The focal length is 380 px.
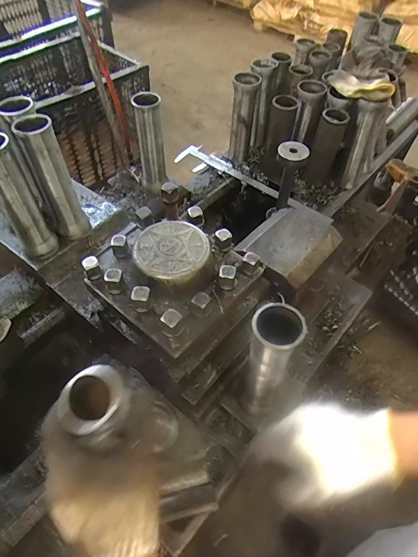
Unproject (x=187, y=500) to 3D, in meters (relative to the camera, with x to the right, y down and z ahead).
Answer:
(-0.025, 0.258, 0.437)

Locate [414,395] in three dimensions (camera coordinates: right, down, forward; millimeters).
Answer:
(761, 434, 1395)

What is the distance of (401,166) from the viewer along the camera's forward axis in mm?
1533

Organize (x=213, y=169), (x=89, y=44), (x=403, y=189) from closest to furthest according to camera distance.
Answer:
1. (x=89, y=44)
2. (x=213, y=169)
3. (x=403, y=189)

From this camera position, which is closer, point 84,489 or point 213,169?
point 84,489

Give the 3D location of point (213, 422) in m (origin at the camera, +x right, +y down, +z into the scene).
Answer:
(0.006, 0.190, 0.499)

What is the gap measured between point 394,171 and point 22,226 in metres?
1.483

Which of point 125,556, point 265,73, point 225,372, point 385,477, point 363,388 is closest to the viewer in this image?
point 125,556

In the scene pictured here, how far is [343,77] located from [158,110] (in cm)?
37.3

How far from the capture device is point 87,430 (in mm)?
310

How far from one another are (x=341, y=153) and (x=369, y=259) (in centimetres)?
33.7

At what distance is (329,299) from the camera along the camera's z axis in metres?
0.632

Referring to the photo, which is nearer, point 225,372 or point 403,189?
point 225,372

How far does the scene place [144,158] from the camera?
727 millimetres

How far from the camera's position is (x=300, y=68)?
2.563ft

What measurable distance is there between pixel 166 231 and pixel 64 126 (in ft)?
4.707

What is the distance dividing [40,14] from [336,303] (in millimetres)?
2577

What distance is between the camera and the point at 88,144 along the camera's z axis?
172.0 centimetres

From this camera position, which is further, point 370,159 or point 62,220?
point 370,159

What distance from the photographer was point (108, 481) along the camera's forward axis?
312 mm

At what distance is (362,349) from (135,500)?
4.565 ft

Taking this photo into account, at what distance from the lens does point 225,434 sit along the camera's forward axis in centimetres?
49.1

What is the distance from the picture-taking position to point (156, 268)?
1.269 ft
